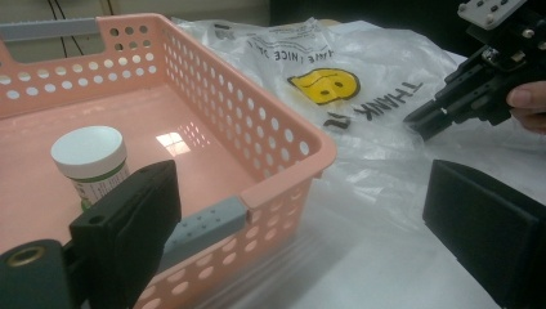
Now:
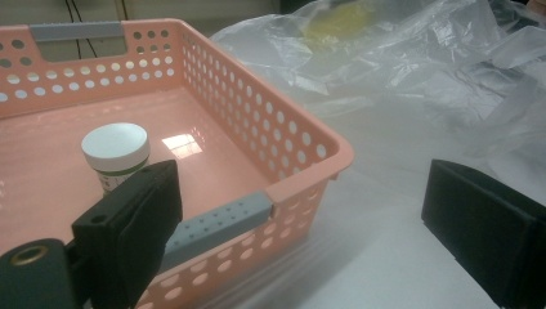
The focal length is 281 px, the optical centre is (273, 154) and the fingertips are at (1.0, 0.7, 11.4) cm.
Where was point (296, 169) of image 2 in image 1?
[281, 167]
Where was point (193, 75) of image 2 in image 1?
[176, 72]
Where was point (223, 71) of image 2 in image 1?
[204, 67]
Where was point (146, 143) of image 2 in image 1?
[120, 147]
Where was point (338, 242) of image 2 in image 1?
[326, 241]
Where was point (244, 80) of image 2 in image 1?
[224, 76]
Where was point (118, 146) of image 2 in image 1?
[90, 151]
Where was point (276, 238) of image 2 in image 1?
[260, 241]
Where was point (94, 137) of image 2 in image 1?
[65, 142]
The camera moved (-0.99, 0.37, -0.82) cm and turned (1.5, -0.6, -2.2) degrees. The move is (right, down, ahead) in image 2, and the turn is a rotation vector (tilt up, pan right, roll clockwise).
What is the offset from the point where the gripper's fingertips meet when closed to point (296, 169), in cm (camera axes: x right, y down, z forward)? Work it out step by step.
Match in image 1: (281, 167)
Lens distortion: small
With the camera's turn undone = (281, 167) rotated by (-1.5, 0.6, 2.2) degrees = (283, 175)
Parallax in x = 283 - 296 = -13 px
Pixels from centre = 283 - 273 = 10 px
Depth = (focal length * move right - pixels from centre * move ahead) / parallax = (281 * (-0.99) - 10 * (-0.82)) / (-13) = (-278.19 - (-8.2)) / (-13) = -269.99 / (-13) = 20.8 cm
Right of the camera = (x - centre x) * depth / focal length = (296 - 273) * 20.8 / 281 = 1.7 cm
Down from the camera = (y - centre y) * depth / focal length = (169 - 154) * 20.8 / 281 = 1.1 cm
From the fingertips = (right, down, depth) - fingertips = (1.7, 1.1, 20.8) - (1.0, 0.7, 11.4) = (0.7, 0.4, 9.4) cm
Would the fingertips close on that exact spot? no
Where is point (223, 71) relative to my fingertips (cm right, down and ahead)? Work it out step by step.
Match in image 1: (204, 67)
Lens distortion: small
With the camera's turn undone = (204, 67) rotated by (-1.5, 0.6, 2.2) degrees = (211, 73)
Parallax in x = 211 - 223 = -12 px
Pixels from centre = 211 - 273 = -62 px
Depth = (focal length * move right - pixels from centre * move ahead) / parallax = (281 * (-0.99) - (-62) * (-0.82)) / (-12) = (-278.19 - 50.84) / (-12) = -329.03 / (-12) = 27.4 cm
Right of the camera = (x - centre x) * depth / focal length = (223 - 273) * 27.4 / 281 = -4.9 cm
Down from the camera = (y - centre y) * depth / focal length = (71 - 154) * 27.4 / 281 = -8.1 cm
From the fingertips = (right, down, depth) - fingertips = (-4.9, -8.1, 27.4) - (1.0, 0.7, 11.4) = (-5.9, -8.8, 16.0) cm
Would the fingertips close on that exact spot? no
